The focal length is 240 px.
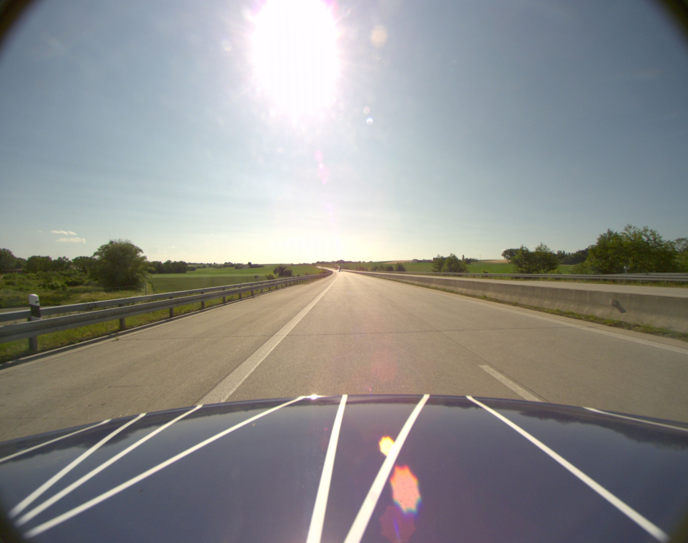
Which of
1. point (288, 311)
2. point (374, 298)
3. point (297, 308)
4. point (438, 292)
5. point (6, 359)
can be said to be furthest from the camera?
point (438, 292)

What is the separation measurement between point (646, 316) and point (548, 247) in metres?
35.8

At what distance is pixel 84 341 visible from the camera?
6234 mm

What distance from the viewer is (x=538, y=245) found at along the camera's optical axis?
1290 inches

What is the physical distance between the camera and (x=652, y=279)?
54.3ft

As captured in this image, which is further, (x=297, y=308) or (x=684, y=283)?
(x=684, y=283)

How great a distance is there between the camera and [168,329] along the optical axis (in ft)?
24.9

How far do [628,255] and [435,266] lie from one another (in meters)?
39.5

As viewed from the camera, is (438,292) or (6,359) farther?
(438,292)

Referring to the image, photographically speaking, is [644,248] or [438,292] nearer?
[438,292]

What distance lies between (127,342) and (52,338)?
1365 mm

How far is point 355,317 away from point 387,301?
4.26 meters

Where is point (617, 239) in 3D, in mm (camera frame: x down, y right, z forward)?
(-3235, 25653, 22747)

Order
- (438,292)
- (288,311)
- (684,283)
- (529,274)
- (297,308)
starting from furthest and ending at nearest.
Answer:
(529,274) > (684,283) > (438,292) > (297,308) > (288,311)

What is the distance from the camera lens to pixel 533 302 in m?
8.74

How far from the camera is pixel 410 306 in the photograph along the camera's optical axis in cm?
1056

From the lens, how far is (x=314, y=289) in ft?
71.3

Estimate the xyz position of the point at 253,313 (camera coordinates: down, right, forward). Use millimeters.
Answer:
(1649, -3802, 10054)

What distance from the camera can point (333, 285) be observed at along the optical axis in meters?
26.2

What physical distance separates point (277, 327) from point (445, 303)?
304 inches

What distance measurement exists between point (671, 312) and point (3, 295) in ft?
369

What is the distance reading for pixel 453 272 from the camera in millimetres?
44616

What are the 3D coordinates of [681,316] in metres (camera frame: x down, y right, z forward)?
(0.85, 6.84, 4.92)
